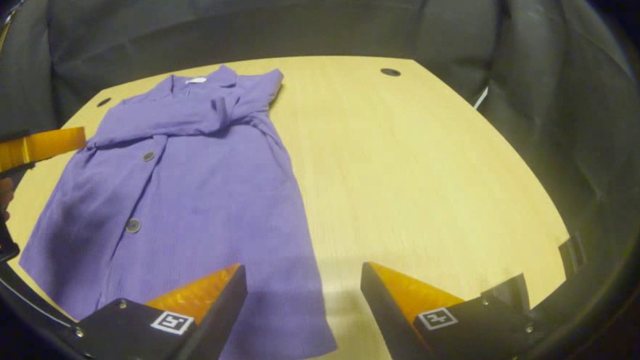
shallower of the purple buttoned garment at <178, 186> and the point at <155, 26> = purple buttoned garment at <178, 186>
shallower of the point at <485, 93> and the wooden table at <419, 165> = wooden table at <419, 165>
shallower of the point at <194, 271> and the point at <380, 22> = point at <194, 271>
